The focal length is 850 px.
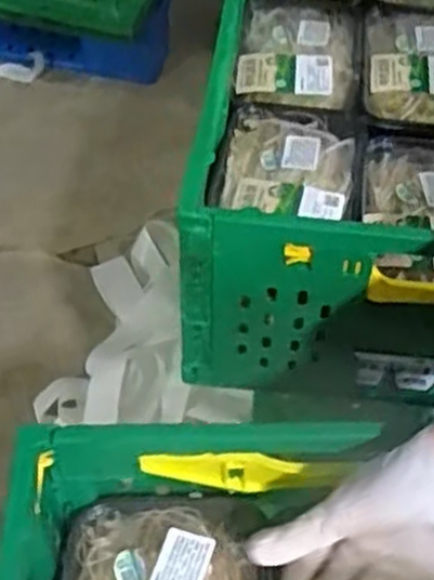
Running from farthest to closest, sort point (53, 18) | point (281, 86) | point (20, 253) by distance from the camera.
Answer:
point (53, 18) → point (20, 253) → point (281, 86)

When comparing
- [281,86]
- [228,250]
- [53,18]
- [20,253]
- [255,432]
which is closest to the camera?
[255,432]

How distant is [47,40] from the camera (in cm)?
183.1

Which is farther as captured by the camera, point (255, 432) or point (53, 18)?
point (53, 18)

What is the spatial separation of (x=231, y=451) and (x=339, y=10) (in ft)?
1.783

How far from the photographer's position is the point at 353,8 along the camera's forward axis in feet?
2.825

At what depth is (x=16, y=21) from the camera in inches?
70.70

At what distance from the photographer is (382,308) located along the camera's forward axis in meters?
0.625

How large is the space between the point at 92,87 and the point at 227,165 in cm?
119.5

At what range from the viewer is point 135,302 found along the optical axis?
1.496 meters

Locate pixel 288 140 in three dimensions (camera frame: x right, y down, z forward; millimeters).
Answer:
(62, -129, 737)

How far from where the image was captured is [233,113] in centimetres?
75.8

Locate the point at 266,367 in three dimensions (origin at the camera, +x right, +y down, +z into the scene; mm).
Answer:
(42, 65, 708)

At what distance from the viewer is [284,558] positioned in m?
0.450

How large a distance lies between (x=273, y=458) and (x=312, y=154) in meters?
0.312

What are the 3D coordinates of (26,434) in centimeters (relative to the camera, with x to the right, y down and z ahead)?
(-10.4, 8.0, 47.2)

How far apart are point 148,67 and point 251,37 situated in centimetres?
110.6

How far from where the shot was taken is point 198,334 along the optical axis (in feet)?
2.235

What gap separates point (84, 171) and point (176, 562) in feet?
4.232

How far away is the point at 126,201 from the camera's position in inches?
65.07

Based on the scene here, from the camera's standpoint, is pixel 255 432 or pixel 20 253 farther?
pixel 20 253

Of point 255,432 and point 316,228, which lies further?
point 316,228

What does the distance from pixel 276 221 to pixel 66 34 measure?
1.362 m
